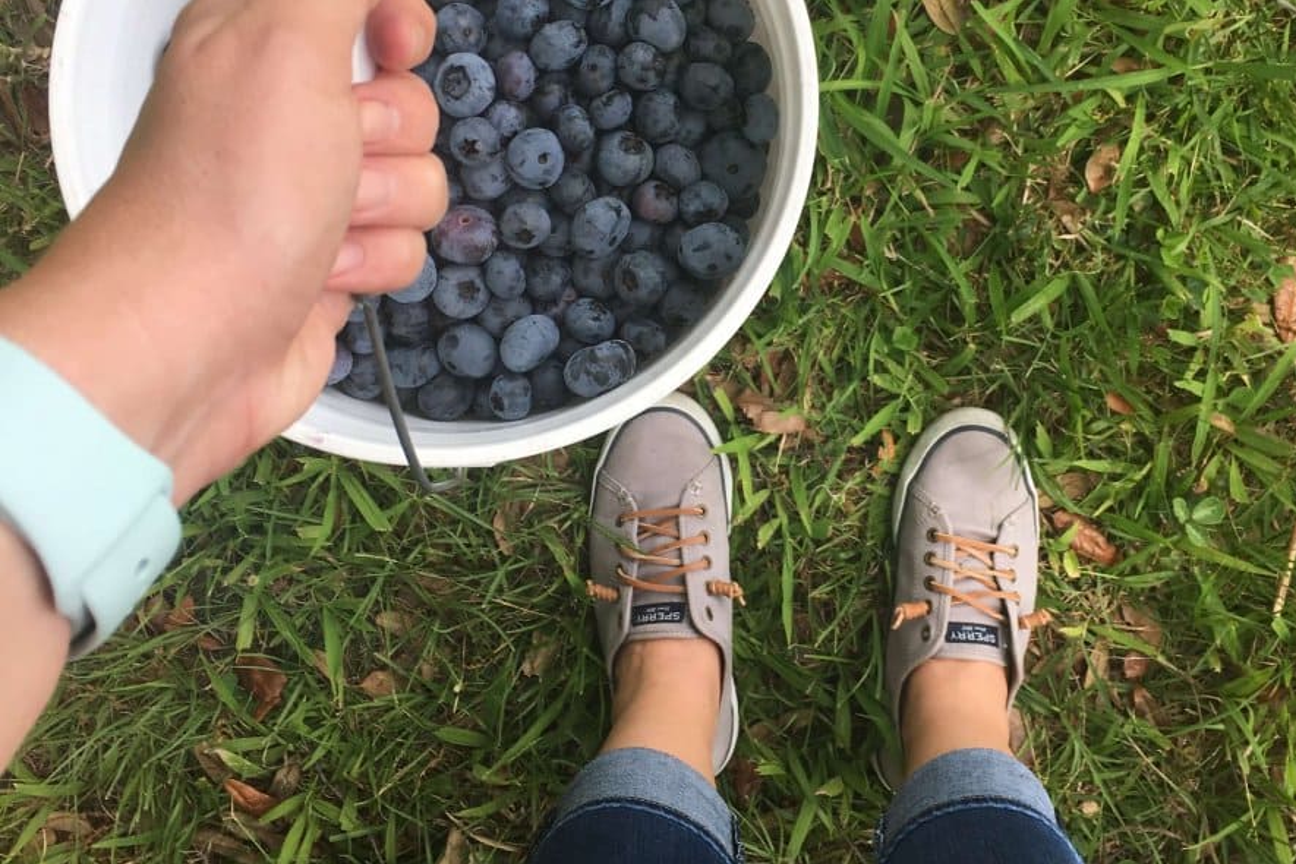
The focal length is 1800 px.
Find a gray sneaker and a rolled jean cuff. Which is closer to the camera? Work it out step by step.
Gray sneaker: pixel (667, 542), depth: about 118.4 cm
Rolled jean cuff: pixel (652, 792), depth: about 106.6 cm
Compare the depths: 106.6 < 118.4
Closer: rolled jean cuff
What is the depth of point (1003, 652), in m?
1.208
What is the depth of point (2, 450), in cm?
72.0
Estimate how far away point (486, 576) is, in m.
1.188
